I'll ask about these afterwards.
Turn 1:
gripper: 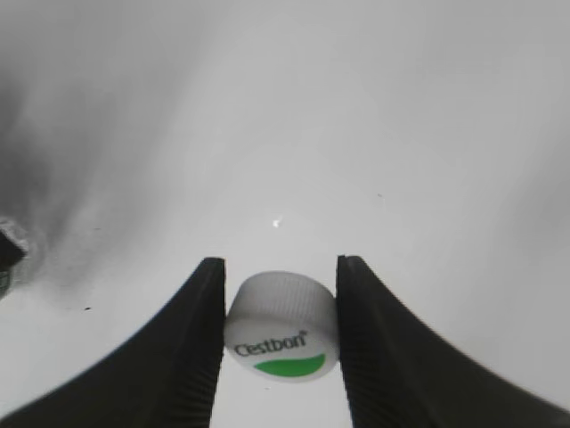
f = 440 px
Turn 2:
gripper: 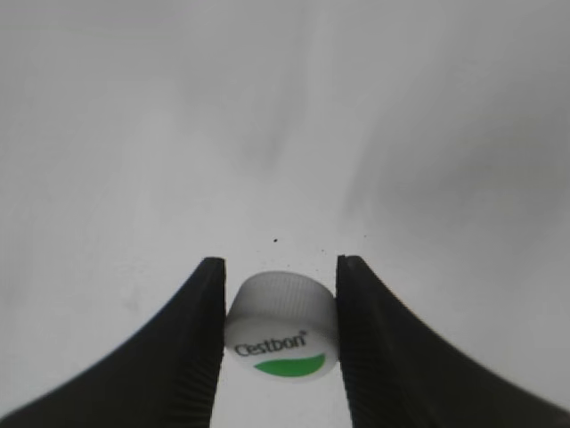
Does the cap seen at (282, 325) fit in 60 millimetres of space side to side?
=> yes
